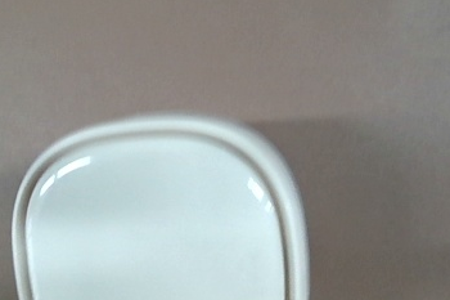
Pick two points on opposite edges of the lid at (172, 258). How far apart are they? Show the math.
Real span ~ 12.8 cm
Endpoints: (15, 264), (306, 254)
Span in the image = sqrt((306 - 15)**2 + (264 - 254)**2) = 291 px
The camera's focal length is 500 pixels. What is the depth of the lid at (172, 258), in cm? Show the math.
Depth = focal length * real span / span in the image = 500 * 12.8 / 291 = 22.0 cm
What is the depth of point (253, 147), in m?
0.20
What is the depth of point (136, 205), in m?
0.21
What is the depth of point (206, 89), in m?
0.33
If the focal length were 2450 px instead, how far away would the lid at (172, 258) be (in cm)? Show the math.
Depth = focal length * real span / span in the image = 2450 * 12.8 / 291 = 107.8 cm
